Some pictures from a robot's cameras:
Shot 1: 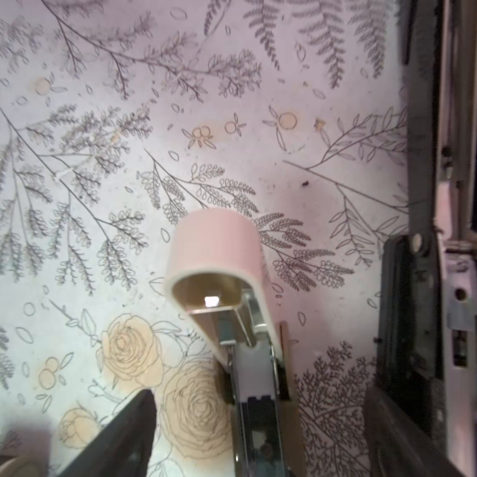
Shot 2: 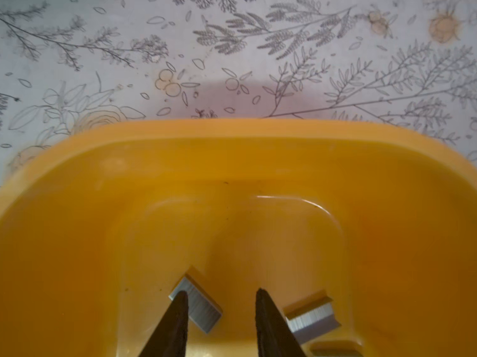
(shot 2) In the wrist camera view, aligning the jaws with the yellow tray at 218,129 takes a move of 0 inches left and 3 inches up.
